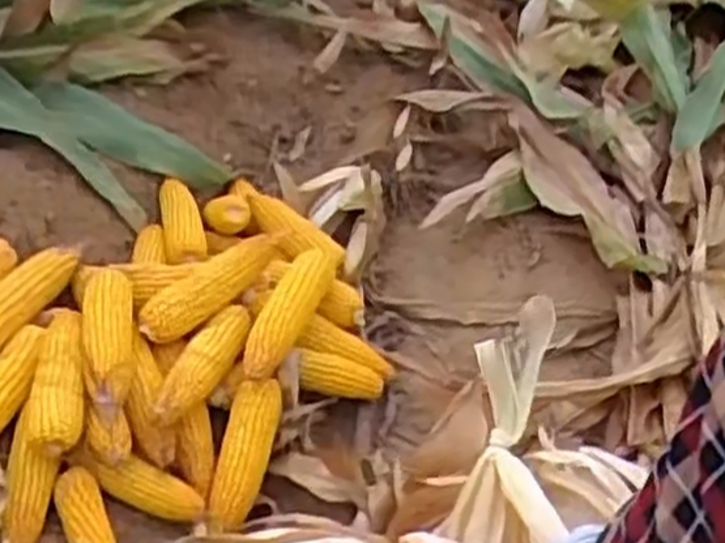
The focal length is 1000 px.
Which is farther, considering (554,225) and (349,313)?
(554,225)

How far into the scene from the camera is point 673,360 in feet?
3.814

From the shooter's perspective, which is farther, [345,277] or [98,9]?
[98,9]

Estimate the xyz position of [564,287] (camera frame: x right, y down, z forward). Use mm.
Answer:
(295, 24, 1451)

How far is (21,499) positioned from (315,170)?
2.154ft

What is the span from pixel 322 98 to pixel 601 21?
26.27 inches

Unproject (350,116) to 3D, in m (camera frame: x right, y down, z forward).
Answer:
(-0.019, -0.252, 1.625)

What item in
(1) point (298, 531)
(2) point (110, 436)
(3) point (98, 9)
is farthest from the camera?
(3) point (98, 9)

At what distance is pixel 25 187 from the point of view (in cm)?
123.5

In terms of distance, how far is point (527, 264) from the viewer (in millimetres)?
1483

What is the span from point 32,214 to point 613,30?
1209 millimetres

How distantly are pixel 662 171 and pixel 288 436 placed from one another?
2.324 ft

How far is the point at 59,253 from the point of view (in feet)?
4.085

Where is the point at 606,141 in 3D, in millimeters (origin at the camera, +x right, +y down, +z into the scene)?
(370, -197, 1509)

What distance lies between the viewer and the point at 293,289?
3.945 ft

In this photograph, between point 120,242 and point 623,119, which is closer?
point 120,242

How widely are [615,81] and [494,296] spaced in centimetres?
54.3

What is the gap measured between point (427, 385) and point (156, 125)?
1.761 feet

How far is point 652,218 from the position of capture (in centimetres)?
140.6

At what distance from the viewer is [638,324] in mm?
1283

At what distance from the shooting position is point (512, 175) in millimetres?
1496

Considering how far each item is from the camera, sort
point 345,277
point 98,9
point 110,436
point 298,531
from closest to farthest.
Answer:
1. point 298,531
2. point 110,436
3. point 345,277
4. point 98,9

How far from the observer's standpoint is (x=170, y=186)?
133.2cm
